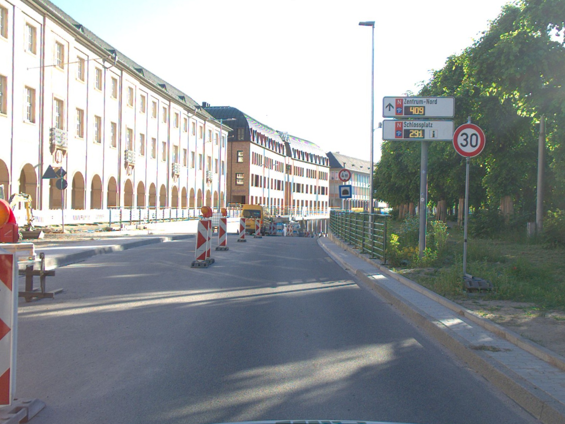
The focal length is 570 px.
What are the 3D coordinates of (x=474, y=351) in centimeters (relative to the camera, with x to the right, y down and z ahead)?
(202, 141, 600)

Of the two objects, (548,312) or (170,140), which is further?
(170,140)

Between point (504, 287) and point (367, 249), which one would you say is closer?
point (504, 287)

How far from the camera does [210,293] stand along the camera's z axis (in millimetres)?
10324

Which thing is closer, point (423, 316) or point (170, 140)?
point (423, 316)

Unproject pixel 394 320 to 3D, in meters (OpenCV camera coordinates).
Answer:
(1.62, 1.49, 8.21)

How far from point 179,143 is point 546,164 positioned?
5080cm

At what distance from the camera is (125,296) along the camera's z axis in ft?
32.0

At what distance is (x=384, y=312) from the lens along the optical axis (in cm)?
891

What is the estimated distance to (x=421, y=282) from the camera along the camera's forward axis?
36.0 feet

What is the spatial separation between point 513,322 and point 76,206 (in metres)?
40.6

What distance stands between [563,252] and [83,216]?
3299cm

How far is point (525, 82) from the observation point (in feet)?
58.5

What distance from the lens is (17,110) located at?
1305 inches

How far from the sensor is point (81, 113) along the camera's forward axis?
42891 millimetres

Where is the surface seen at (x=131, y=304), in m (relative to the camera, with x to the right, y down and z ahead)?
(-2.36, 1.39, 8.98)

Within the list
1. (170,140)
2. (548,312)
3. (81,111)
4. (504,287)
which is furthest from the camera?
(170,140)

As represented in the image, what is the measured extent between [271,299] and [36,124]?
3044 centimetres

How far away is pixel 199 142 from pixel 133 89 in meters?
23.0

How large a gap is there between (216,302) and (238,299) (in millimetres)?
483

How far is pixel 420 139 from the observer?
14.4 meters

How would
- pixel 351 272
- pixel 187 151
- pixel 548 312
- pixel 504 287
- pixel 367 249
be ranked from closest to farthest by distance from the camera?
pixel 548 312
pixel 504 287
pixel 351 272
pixel 367 249
pixel 187 151

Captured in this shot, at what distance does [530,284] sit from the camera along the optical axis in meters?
10.8
